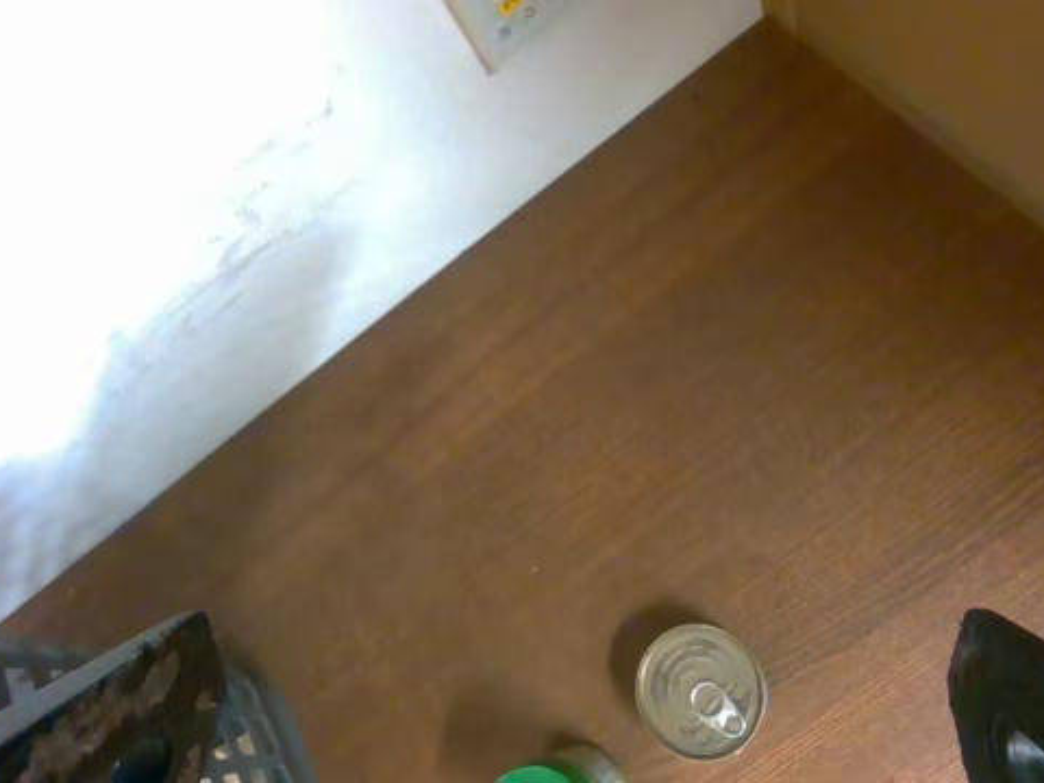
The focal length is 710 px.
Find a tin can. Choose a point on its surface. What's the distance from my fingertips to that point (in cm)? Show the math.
Where the fingertips would meet: pixel (590, 648), depth ~ 9.5 cm
Tin can: pixel (701, 684), depth ~ 41.2 cm
Ahead = object depth - fingertip depth = 41.2 - 9.5 = 31.7 cm
Right of the fingertips ~ 6.4 cm
Down from the fingertips ~ 13.8 cm
Distance = sqrt(ahead**2 + right**2 + down**2) = sqrt(31.7**2 + 6.4**2 + 13.8**2) = 35.2 cm
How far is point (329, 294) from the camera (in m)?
0.55
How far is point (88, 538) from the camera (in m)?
0.61
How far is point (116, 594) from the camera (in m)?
0.59
